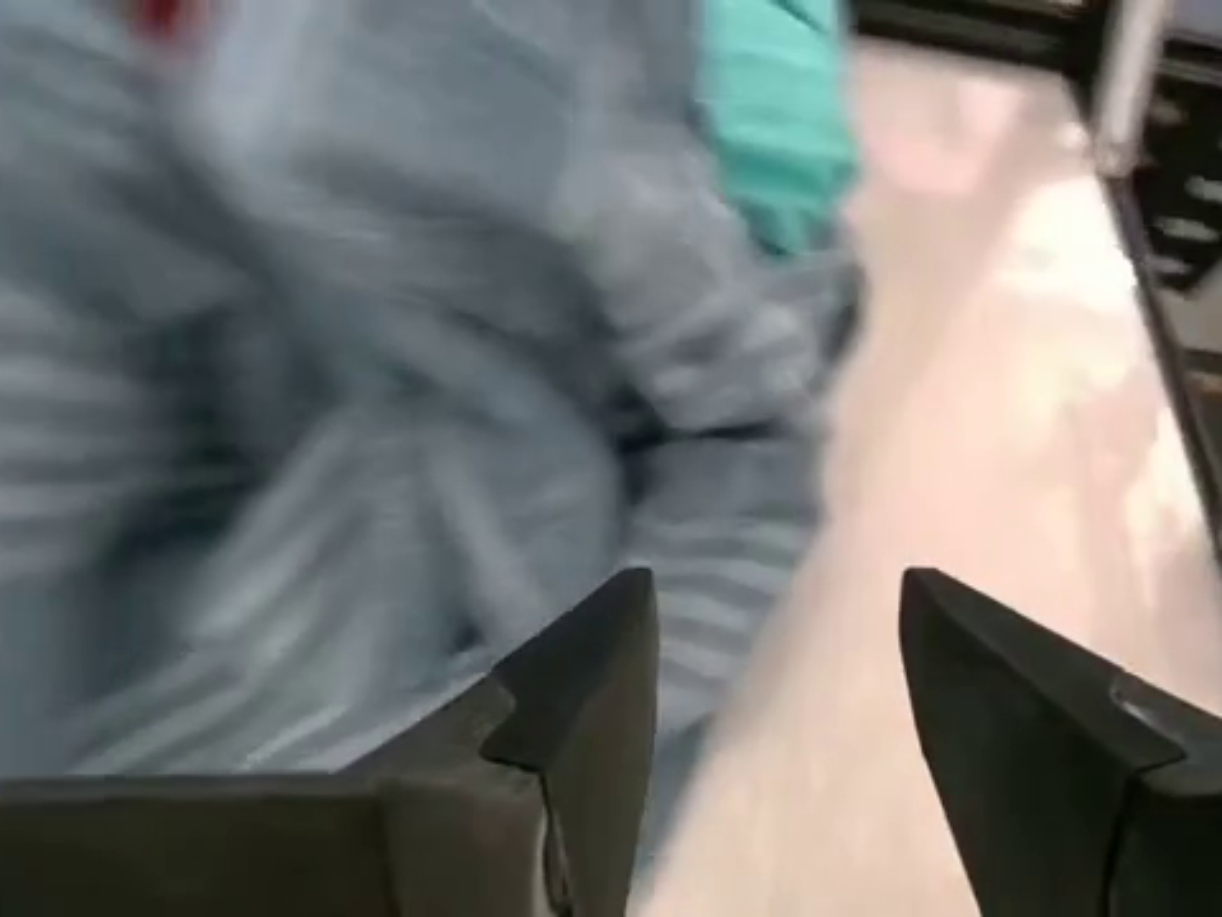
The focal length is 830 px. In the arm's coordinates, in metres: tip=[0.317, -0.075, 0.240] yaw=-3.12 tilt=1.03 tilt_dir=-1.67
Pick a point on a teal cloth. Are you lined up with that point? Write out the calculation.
Teal cloth: pixel (772, 39)
Where the gripper would land, going straight down: below the image
Error right in the image ≈ 0.038 m
Error up in the image ≈ 0.347 m
Image right, in the arm's axes = (cos(yaw), sin(yaw)) = (cos(-3.12), sin(-3.12)) = (-1.000, -0.022)
Image up, in the arm's axes = (-sin(yaw), cos(yaw)) = (0.022, -1.000)
Move = error right × image right + error up × image up = 0.038 × (-1.000, -0.022) + 0.347 × (0.022, -1.000) = (-0.030, -0.348) m
Goal = tip + move = (0.317, -0.075) + (-0.030, -0.348) = (0.287, -0.423) m
Length of the move = √((-0.030)² + (-0.348)²) = 0.349 m
Lined up (within 0.02 m)? 0.349 ≥ 0.02, so no
